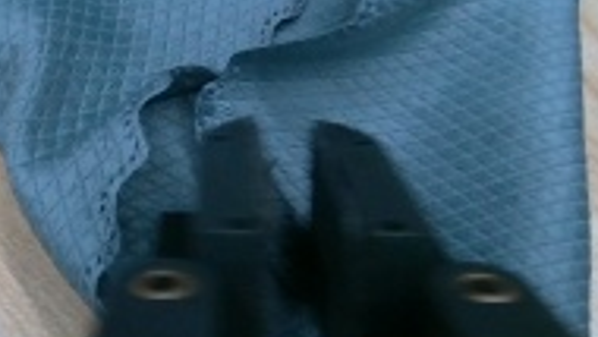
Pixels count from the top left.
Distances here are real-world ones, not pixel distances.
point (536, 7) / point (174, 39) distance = 5.9cm
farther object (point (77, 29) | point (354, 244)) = point (77, 29)
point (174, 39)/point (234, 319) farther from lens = point (174, 39)
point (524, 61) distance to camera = 11.0cm
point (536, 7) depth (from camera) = 11.6cm
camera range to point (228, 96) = 10.5cm
